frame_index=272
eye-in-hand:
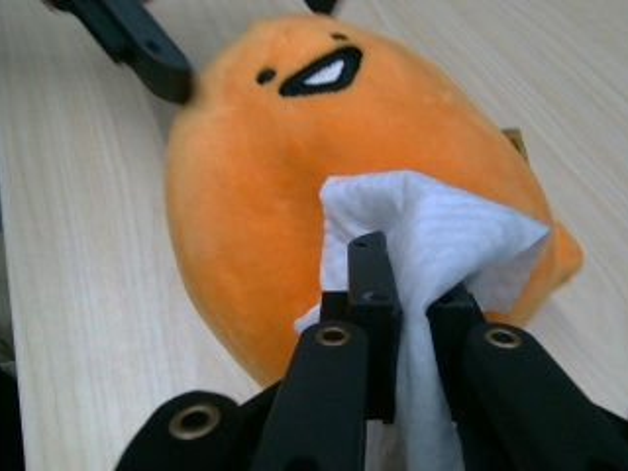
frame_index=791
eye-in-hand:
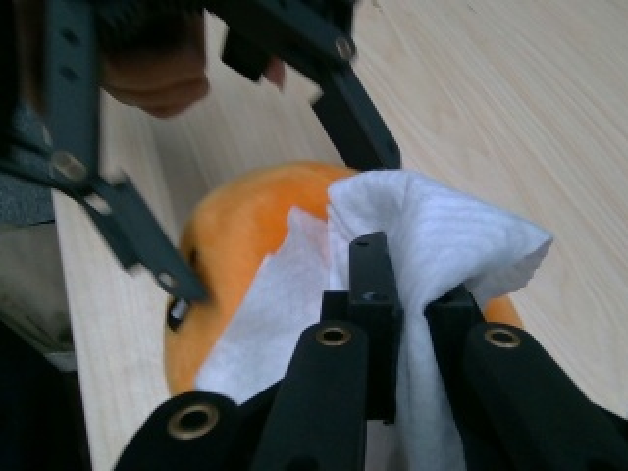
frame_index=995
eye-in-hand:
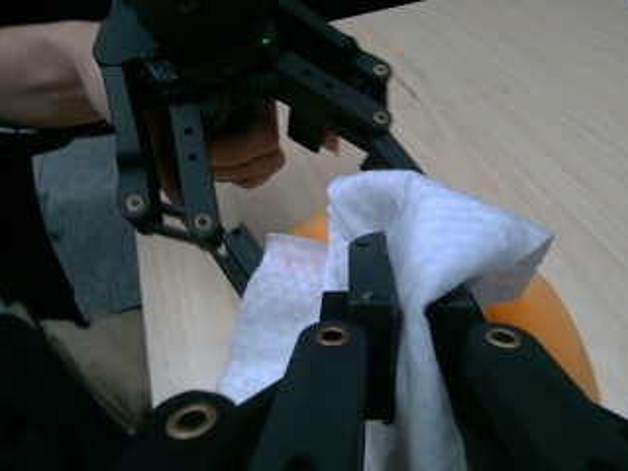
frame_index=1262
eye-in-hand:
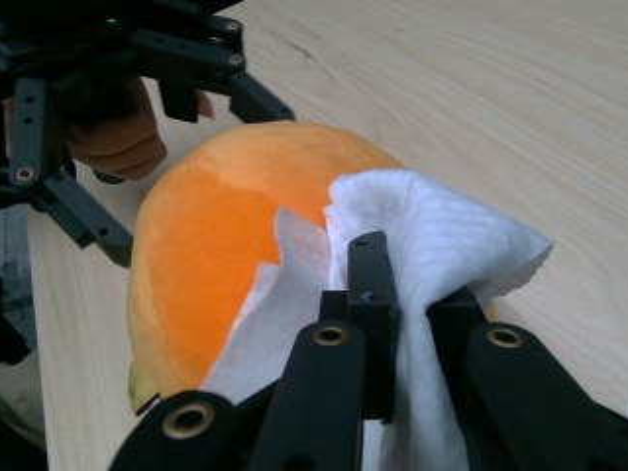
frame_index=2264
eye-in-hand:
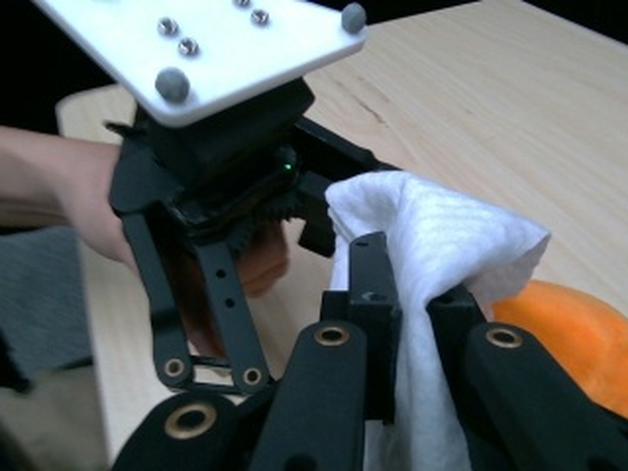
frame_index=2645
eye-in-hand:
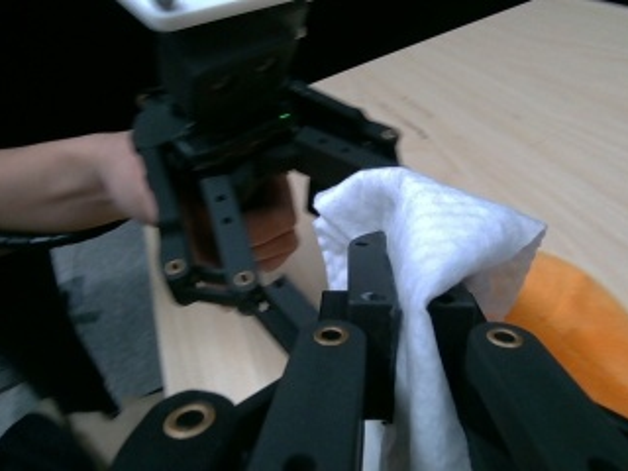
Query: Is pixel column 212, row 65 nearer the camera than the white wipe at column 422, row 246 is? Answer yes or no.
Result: No
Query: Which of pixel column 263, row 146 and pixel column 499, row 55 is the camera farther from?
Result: pixel column 499, row 55
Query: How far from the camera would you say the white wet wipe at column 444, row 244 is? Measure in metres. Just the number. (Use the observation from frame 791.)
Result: 0.089
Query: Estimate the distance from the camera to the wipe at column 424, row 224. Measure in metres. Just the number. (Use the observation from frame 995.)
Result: 0.092
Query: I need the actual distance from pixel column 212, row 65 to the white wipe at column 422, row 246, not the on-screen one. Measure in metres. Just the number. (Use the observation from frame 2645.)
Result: 0.099
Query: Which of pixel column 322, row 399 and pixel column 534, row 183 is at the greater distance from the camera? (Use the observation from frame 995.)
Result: pixel column 534, row 183
